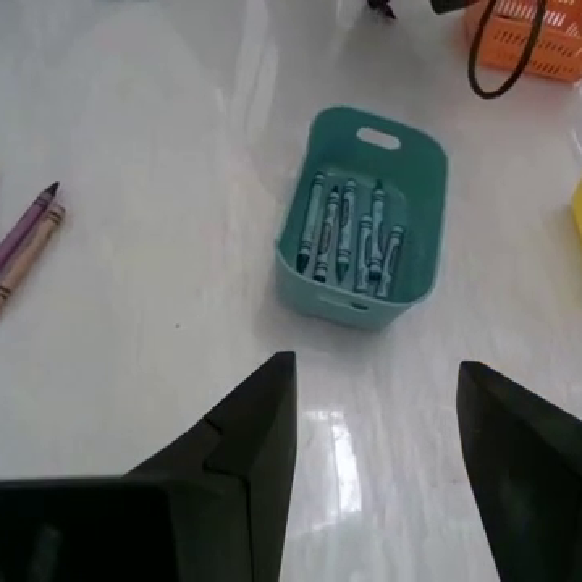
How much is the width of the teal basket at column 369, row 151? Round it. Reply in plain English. In reality, the teal basket at column 369, row 151 is 12 cm wide.
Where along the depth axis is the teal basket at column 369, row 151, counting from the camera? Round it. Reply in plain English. The range from the camera to the teal basket at column 369, row 151 is 41 cm.
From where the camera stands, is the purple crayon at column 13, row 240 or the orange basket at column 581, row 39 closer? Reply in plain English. In the depth comparison of the purple crayon at column 13, row 240 and the orange basket at column 581, row 39, the closer one is the purple crayon.
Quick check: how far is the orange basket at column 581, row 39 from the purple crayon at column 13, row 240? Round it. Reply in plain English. distance from the orange basket at column 581, row 39 to the purple crayon at column 13, row 240 is roughly 54 cm
